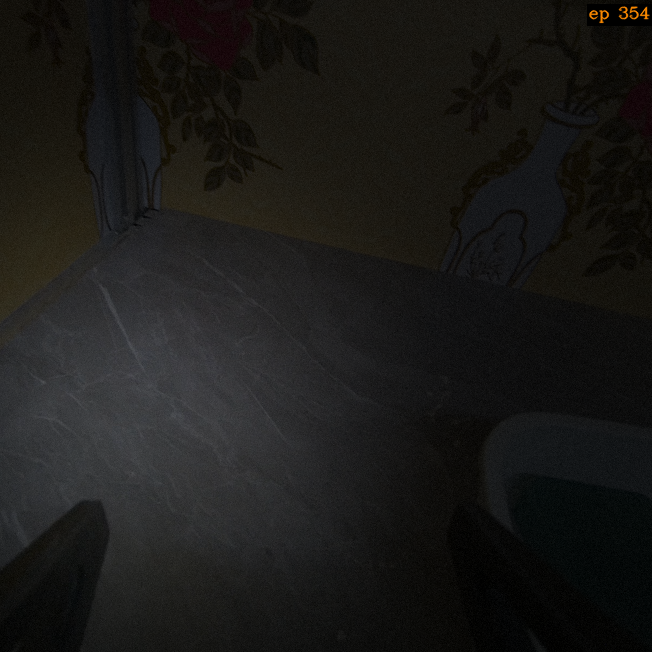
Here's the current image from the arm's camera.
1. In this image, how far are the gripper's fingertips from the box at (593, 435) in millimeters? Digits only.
201
